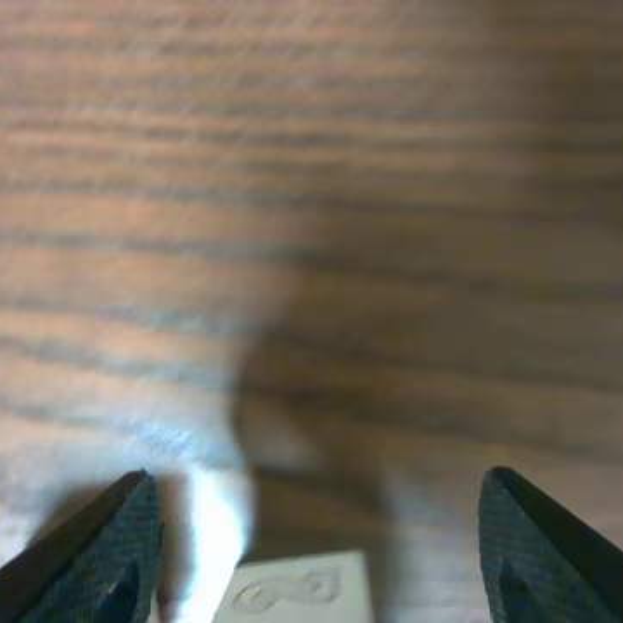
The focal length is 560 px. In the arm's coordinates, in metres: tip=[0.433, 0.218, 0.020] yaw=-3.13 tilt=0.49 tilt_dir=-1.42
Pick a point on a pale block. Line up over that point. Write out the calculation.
Pale block: pixel (301, 587)
Going straight down, the gripper lands at: (320, 475)
Offset right in the image ~ -0.004 m
Offset up in the image ~ -0.025 m
Image right, in the arm's axes = (cos(yaw), sin(yaw)) = (cos(-3.13), sin(-3.13)) = (-1.000, -0.012)
Image up, in the arm's axes = (-sin(yaw), cos(yaw)) = (0.012, -1.000)
Move = offset right * image right + offset up * image up = -0.004 * (-1.000, -0.012) + (-0.025) * (0.012, -1.000) = (0.004, 0.025) m
New position = tip + move = (0.433, 0.218) + (0.004, 0.025) = (0.437, 0.243) m
Distance to move = sqrt(0.004**2 + 0.025**2) = 0.025 m
Lined up already (within 0.02 m)? 0.025 >= 0.02, so no
